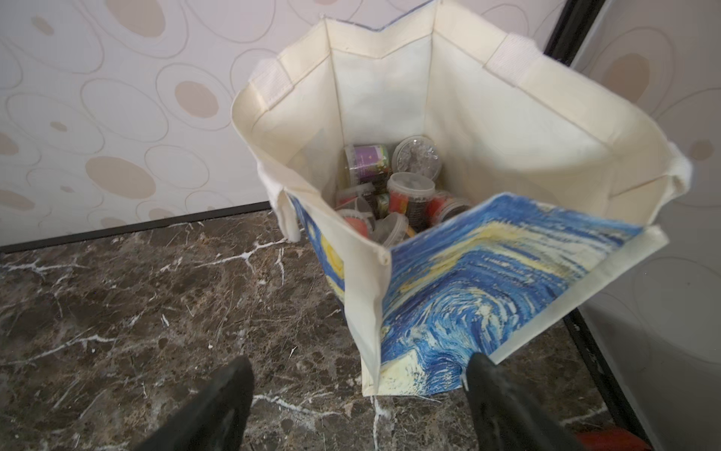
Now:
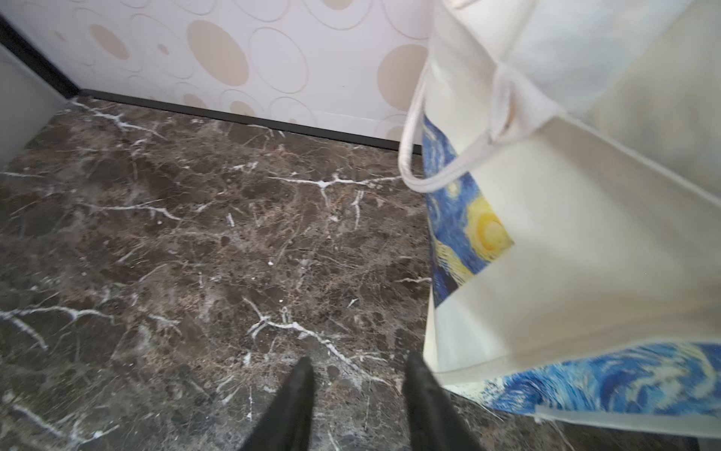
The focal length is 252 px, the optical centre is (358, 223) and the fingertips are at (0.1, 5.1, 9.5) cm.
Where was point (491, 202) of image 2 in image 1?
[325, 236]
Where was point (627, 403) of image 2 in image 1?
[489, 344]
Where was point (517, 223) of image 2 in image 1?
[337, 246]
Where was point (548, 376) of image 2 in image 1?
[446, 347]
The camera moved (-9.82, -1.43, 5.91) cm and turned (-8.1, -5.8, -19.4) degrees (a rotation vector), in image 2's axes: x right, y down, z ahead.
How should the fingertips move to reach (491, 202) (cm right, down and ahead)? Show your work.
Match in image 1: (325, 236)
Lens distortion: small
Without the rotation = (325, 236) rotated by (8.1, 5.8, 19.4) degrees = (354, 194)
Shift in x = 354 - 491 = -137 px
Pixels from centre = 354 - 358 = -4 px
Depth = (focal length * move right - pixels from centre * move ahead) / shift = (252 * (-9.82) - (-4) * 5.91) / (-137) = (-2474.64 - (-23.64)) / (-137) = -2451 / (-137) = 17.9 cm
Right of the camera = (x - centre x) * depth / focal length = (491 - 358) * 17.9 / 252 = 9.4 cm
Down from the camera = (y - centre y) * depth / focal length = (202 - 223) * 17.9 / 252 = -1.5 cm
From the fingertips = (right, down, depth) - fingertips = (9.4, -1.5, 17.9) - (0.1, 5.1, 9.5) = (9.3, -6.6, 8.4) cm
If I closed now, would that point be between the fingertips? no
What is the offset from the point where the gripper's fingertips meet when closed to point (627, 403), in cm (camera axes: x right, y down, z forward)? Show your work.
Match in image 1: (489, 344)
Lens distortion: small
Without the rotation = (489, 344) rotated by (8.1, 5.8, 19.4) degrees = (470, 347)
Shift in x = 470 - 627 = -157 px
Pixels from centre = 470 - 358 = 112 px
Depth = (focal length * move right - pixels from centre * move ahead) / shift = (252 * (-9.82) - 112 * 5.91) / (-157) = (-2474.64 - 661.92) / (-157) = -3136.56 / (-157) = 20.0 cm
Right of the camera: about 21.4 cm
Down from the camera: about 13.3 cm
From the fingertips = (right, down, depth) - fingertips = (21.4, 13.3, 20.0) - (0.1, 5.1, 9.5) = (21.3, 8.2, 10.5) cm
If I closed now, would that point be between the fingertips? no
